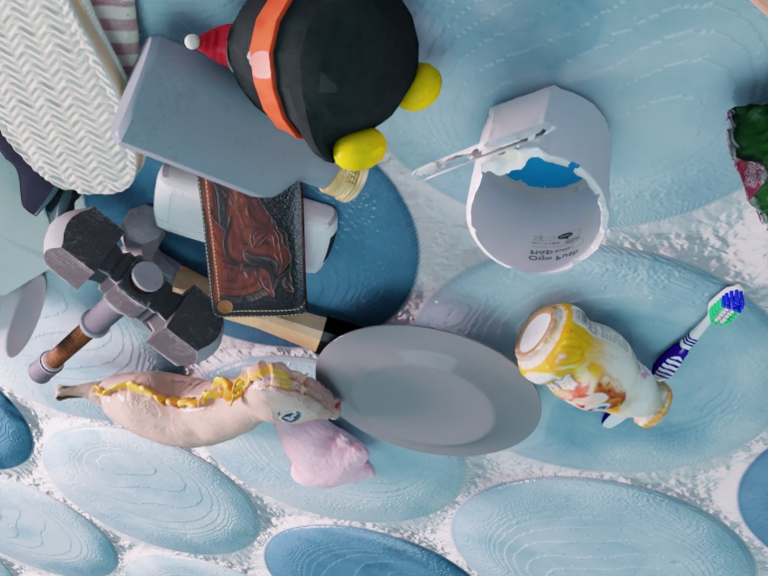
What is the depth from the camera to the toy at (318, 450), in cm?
85.2
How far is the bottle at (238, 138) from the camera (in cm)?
58.1
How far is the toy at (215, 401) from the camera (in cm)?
80.1
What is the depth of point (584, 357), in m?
0.62
